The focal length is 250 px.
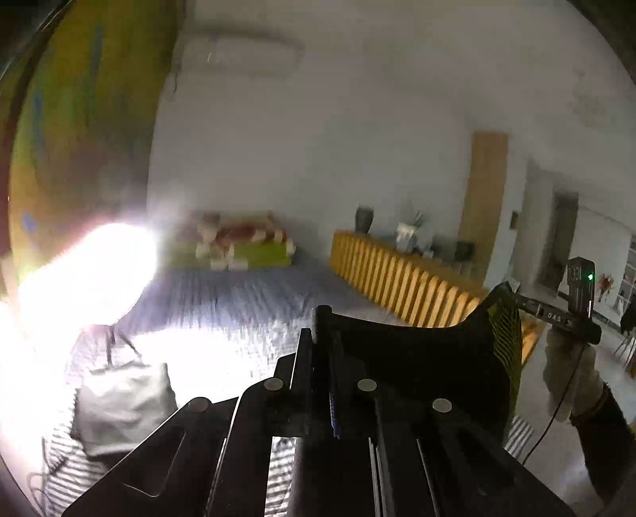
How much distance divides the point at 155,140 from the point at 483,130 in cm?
378.9

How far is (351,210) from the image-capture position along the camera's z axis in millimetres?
2183

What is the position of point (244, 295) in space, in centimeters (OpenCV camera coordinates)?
(-38.4, 12.9, 121.1)

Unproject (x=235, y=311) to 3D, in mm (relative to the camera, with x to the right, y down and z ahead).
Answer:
(-381, 189, 1050)

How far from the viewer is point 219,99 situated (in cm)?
142.6

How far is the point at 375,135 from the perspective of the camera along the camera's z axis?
2.004 meters

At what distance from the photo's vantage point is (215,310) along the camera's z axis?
40.83 inches

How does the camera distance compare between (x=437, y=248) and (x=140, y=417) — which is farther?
(x=437, y=248)

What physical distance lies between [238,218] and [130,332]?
3.845 ft

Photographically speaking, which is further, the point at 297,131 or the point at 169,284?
the point at 297,131

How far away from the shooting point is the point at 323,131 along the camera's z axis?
1.830m

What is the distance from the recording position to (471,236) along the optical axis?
2944 mm

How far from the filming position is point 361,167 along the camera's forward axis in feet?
6.779

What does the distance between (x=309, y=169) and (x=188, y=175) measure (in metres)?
0.972

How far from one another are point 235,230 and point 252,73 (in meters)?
1.309

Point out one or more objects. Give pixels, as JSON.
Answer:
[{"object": "grey folded garment", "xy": [123, 402]}]

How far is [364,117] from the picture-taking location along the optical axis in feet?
6.253

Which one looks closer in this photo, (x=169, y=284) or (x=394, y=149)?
(x=169, y=284)
